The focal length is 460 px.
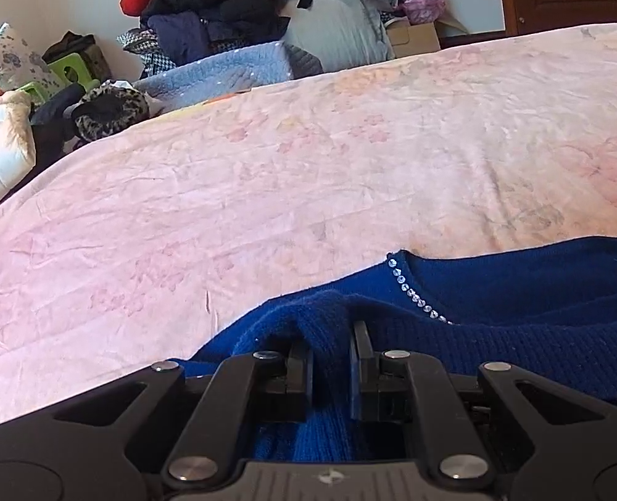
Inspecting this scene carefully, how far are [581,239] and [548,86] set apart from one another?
27.9 cm

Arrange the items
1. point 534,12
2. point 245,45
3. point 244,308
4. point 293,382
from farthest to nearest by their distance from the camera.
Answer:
point 534,12, point 245,45, point 244,308, point 293,382

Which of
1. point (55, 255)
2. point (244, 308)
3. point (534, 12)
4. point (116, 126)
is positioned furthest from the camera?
point (534, 12)

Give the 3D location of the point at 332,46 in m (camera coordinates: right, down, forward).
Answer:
(0.090, -0.811, 1.716)

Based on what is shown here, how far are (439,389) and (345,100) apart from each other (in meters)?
0.529

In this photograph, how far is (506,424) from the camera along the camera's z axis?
73 mm

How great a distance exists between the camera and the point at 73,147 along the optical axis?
0.767 meters

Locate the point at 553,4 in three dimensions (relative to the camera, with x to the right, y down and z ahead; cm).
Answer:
(126.1, -125.9, 188.9)

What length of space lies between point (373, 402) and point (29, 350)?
1.230 ft

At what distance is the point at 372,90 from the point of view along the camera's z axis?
1.867ft

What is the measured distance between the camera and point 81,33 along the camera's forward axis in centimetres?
233.5

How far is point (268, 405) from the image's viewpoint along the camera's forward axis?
96mm

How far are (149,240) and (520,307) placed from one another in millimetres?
335

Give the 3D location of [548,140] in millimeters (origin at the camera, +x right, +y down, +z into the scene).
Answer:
(225, -101, 383)

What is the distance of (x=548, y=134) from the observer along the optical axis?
1.275 ft

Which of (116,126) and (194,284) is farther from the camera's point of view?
(116,126)

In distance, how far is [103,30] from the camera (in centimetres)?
232.5

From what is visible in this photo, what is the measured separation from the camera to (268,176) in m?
0.465

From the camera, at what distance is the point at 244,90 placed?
756 millimetres

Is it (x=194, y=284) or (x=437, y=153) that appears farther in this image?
(x=437, y=153)

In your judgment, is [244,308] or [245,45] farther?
[245,45]

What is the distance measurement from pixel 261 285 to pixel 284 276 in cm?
1.8

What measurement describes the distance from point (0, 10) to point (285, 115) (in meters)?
2.590
